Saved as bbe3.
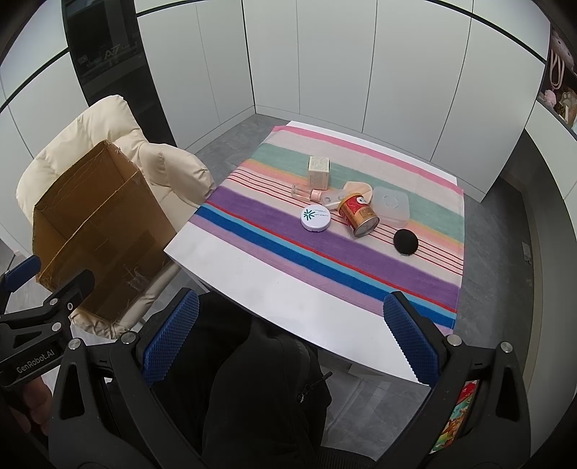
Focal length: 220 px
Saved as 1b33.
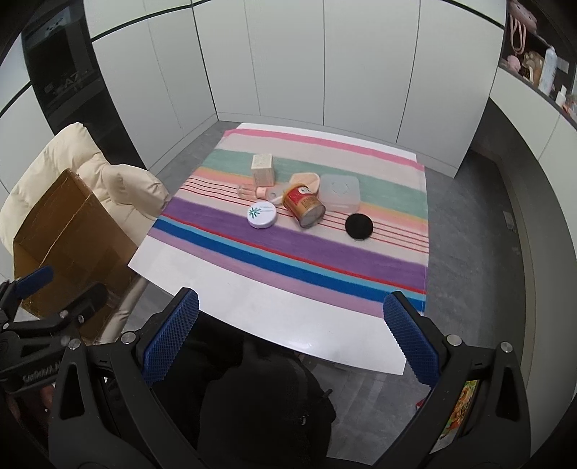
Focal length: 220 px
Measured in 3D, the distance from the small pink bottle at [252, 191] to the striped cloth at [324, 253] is 196 mm.
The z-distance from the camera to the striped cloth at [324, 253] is 375 mm.
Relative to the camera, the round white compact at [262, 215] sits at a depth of 410 mm.
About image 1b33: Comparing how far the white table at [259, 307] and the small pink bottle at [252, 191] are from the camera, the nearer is the white table.
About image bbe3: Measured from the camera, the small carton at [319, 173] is 439 mm away.
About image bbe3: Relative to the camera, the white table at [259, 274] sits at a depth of 369 mm.
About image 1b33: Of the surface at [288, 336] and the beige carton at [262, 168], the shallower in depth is the surface at [288, 336].
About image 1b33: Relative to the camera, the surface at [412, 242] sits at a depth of 373 mm.
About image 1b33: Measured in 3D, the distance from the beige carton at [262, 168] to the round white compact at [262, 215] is 101 mm.
